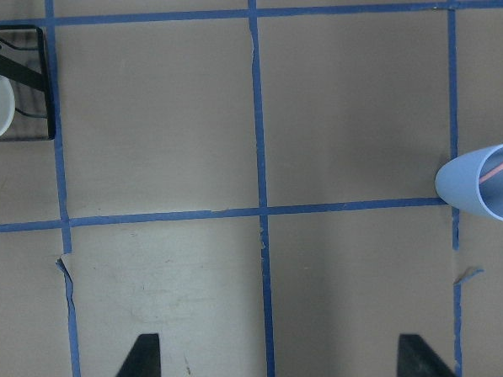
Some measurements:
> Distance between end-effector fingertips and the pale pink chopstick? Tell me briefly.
Something like 38.5 cm.
